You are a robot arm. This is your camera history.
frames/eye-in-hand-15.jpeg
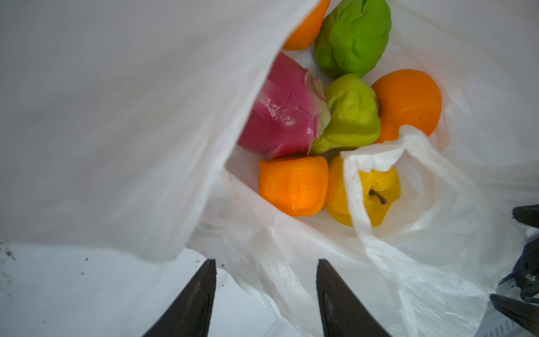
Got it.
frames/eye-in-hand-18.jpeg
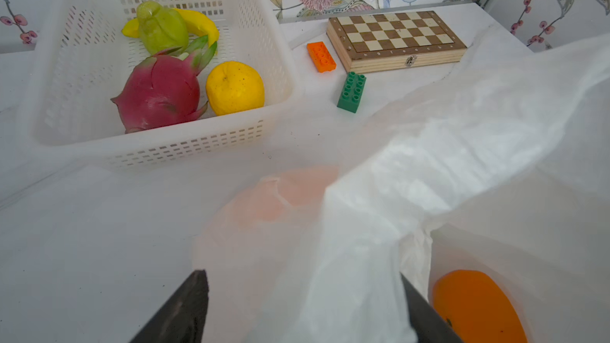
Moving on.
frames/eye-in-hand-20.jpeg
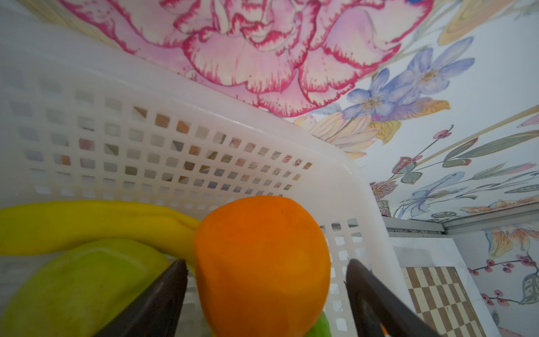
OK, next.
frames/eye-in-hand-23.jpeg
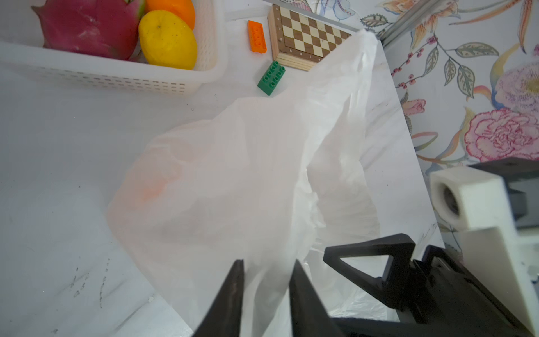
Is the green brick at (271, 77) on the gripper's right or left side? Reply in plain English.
Right, as far as I can tell.

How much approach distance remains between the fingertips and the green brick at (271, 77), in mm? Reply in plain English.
Approx. 350 mm.

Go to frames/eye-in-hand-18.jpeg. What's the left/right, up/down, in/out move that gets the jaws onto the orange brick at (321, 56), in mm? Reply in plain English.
Shift 51 mm right, 1 mm up and 417 mm forward.

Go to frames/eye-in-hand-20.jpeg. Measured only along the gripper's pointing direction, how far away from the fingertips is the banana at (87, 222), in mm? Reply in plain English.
Close to 17 mm.

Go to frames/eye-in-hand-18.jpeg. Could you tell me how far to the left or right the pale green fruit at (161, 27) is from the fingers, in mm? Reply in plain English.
That's 195 mm left.

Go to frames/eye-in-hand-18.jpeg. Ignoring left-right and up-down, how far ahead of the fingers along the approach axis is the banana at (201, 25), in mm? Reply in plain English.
Something like 413 mm.

